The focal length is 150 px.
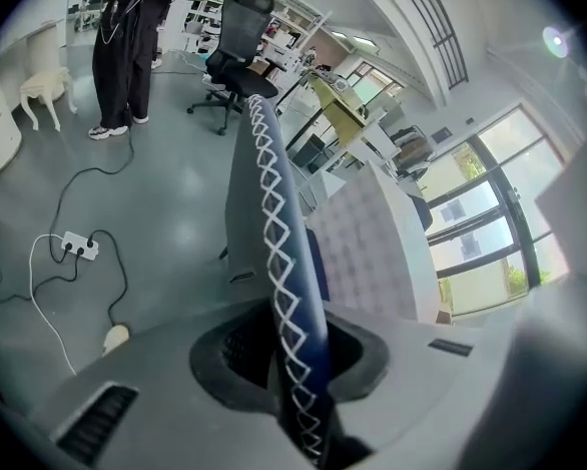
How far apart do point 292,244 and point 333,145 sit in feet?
8.051

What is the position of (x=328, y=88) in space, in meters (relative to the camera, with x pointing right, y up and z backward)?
(0.301, 1.212, -0.936)

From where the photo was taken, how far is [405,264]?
38.4 cm

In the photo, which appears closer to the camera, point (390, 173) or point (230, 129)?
point (230, 129)

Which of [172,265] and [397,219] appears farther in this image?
[172,265]

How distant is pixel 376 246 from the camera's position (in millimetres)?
462

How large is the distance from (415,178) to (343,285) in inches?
138.91

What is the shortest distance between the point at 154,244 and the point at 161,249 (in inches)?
1.83

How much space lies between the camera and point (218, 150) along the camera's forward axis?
99.0 cm

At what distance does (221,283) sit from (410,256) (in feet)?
2.755

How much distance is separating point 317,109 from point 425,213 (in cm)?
298.0

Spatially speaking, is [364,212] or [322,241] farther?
[322,241]

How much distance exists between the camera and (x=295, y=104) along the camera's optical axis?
83.52 inches

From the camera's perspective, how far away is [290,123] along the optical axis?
1.774 m

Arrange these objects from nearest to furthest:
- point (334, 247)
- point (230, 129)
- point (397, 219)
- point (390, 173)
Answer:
point (397, 219)
point (334, 247)
point (230, 129)
point (390, 173)

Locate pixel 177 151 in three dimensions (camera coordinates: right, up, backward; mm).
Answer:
(-793, 565, -795)

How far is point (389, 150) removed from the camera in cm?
79.8

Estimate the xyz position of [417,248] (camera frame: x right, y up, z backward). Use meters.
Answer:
(0.503, -0.058, -0.525)

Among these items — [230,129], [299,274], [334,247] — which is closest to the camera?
[299,274]

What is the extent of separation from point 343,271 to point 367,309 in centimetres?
16.0

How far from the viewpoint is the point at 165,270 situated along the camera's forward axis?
0.601m

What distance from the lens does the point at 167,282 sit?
590 millimetres

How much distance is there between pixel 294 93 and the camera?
2311 mm
